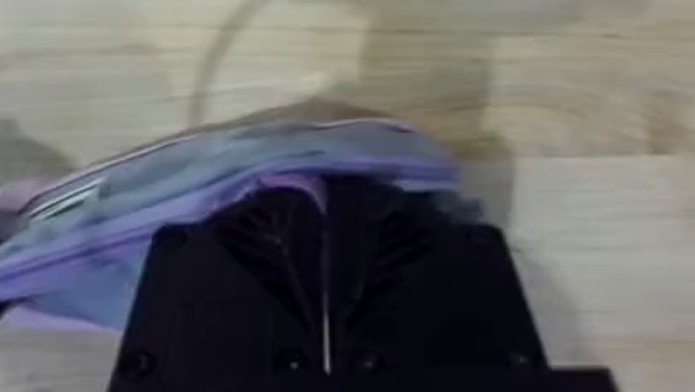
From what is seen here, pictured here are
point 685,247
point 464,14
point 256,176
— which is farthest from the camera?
point 685,247

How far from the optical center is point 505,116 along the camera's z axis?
0.979ft

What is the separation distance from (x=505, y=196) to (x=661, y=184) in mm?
74

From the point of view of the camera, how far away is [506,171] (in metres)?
0.30

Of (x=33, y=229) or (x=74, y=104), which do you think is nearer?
(x=33, y=229)

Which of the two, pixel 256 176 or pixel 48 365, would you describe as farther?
pixel 48 365

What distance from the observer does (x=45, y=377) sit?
12.76 inches

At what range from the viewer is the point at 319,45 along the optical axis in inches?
11.51

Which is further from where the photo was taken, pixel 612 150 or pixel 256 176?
pixel 612 150

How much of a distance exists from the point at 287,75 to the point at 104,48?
0.09 metres

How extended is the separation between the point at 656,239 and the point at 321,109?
17.4cm

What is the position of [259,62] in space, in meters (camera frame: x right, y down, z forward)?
(-0.042, -0.064, 0.294)

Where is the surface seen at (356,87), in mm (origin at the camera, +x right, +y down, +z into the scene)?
(4, -52, 296)

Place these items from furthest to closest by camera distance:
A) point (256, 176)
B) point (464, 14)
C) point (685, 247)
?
point (685, 247) → point (464, 14) → point (256, 176)

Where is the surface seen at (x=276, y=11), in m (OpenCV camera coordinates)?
(-0.034, -0.088, 0.289)

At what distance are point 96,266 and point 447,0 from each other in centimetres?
19.2

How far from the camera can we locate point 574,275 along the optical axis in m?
0.31

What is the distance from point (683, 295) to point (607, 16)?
0.14 metres

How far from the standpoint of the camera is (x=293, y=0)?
11.36 inches

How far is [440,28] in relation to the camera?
291mm

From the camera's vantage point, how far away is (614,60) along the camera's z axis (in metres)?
0.29

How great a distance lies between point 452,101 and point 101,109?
17.0 centimetres

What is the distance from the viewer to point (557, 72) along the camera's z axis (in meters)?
0.29
